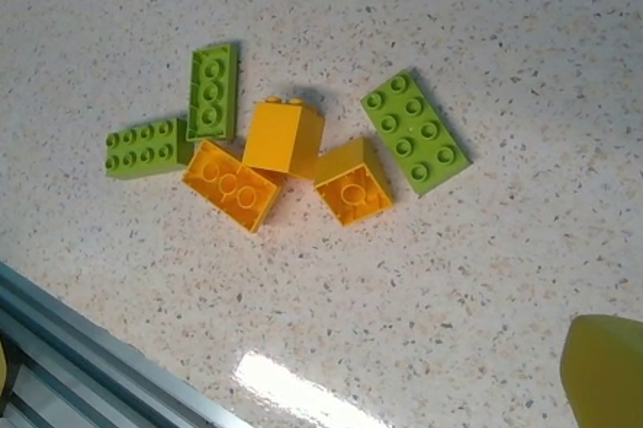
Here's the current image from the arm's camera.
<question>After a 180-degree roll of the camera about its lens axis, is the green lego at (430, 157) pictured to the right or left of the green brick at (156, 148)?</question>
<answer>left</answer>
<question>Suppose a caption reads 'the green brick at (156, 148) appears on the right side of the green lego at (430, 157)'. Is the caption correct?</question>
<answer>no</answer>
